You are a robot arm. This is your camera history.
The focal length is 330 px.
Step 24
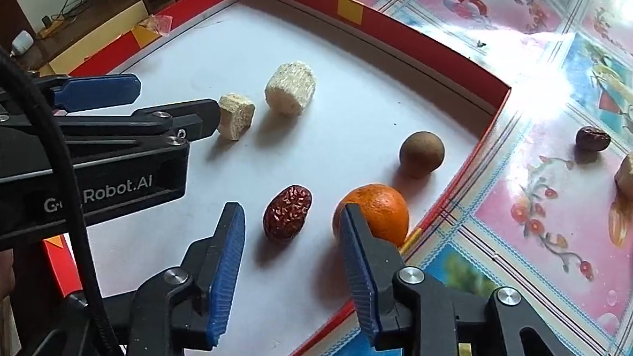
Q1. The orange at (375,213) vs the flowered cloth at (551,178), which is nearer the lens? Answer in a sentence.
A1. The orange is closer.

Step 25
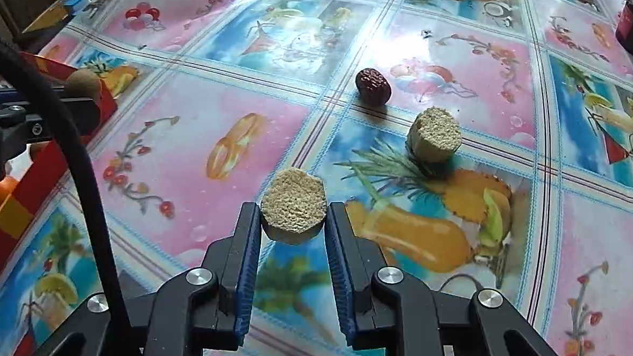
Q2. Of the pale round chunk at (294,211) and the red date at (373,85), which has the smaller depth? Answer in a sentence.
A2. It's the pale round chunk.

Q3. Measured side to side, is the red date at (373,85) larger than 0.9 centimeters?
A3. Yes

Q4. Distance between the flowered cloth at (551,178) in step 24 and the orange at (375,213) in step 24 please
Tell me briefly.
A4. Roughly 13.2 centimeters in a straight line.

